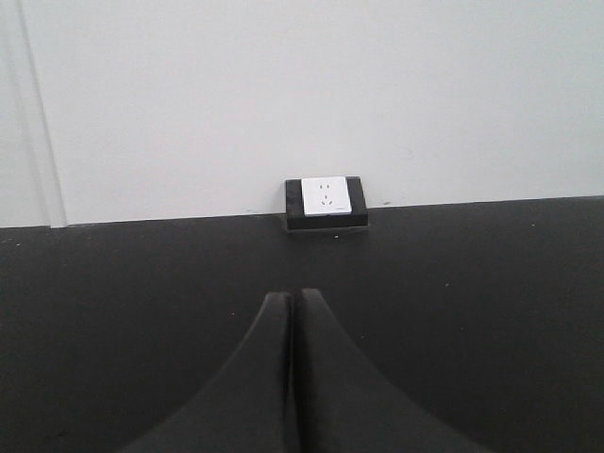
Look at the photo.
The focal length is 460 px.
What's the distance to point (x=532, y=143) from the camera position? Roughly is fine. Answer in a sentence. Seen from the camera, point (x=532, y=143) lies at a depth of 91 centimeters.
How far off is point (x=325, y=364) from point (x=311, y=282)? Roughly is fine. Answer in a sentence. Going straight from point (x=311, y=282) to point (x=325, y=364) covers 59 centimeters.
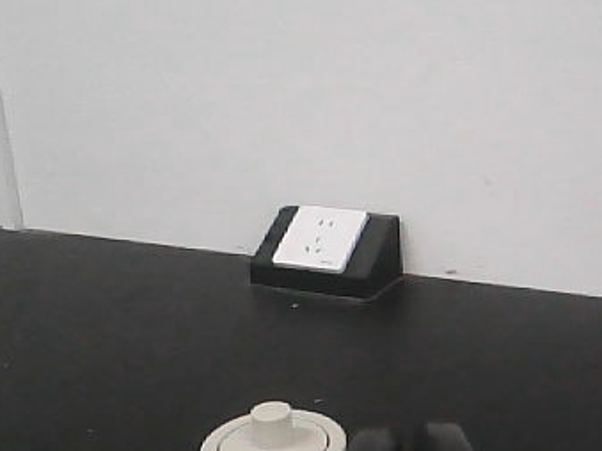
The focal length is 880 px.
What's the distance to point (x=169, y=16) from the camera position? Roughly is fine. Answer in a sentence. Seen from the camera, point (x=169, y=16) lies at a depth of 105 centimeters.
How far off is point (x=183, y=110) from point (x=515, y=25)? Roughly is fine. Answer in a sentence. Going straight from point (x=515, y=25) to point (x=183, y=110) covers 42 centimeters.
